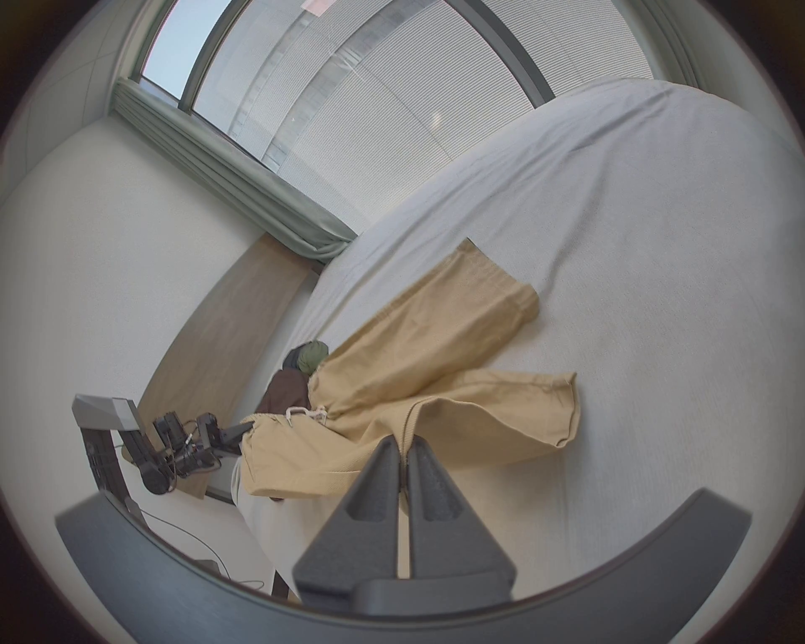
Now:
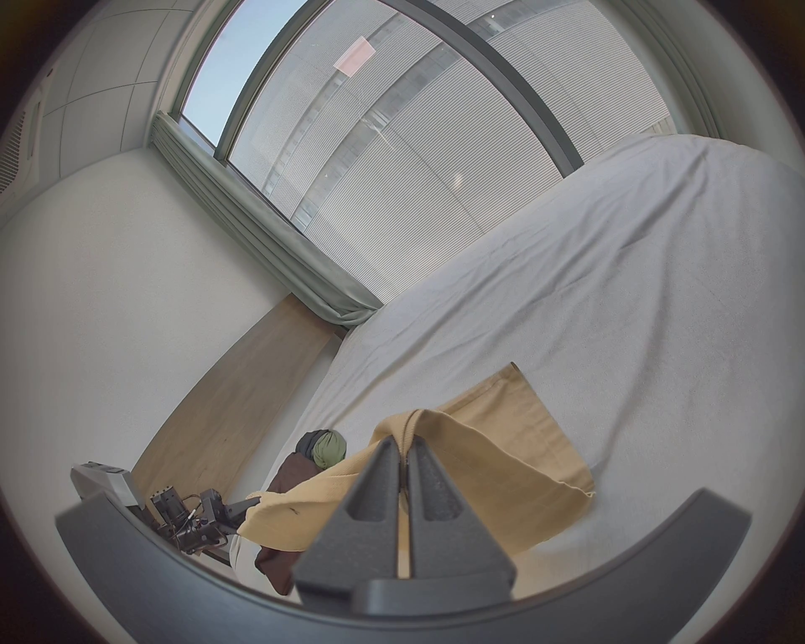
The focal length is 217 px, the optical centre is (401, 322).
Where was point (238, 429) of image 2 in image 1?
[227, 365]
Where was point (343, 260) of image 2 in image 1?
[316, 195]
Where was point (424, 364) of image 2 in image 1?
[395, 265]
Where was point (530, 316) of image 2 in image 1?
[487, 208]
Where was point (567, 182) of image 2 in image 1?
[536, 112]
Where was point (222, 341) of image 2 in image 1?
[202, 284]
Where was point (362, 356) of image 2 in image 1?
[339, 279]
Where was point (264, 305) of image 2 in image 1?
[240, 246]
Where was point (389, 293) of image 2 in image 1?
[363, 225]
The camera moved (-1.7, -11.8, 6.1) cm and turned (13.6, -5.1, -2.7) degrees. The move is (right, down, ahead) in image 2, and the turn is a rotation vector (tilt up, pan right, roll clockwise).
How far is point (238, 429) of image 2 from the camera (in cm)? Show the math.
Match in image 1: (227, 365)
Lens distortion: too large to triangulate
Estimated depth ≈ 76.3 cm
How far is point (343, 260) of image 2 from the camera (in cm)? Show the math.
Match in image 1: (316, 195)
Lens distortion: too large to triangulate
Estimated depth ≈ 135.8 cm
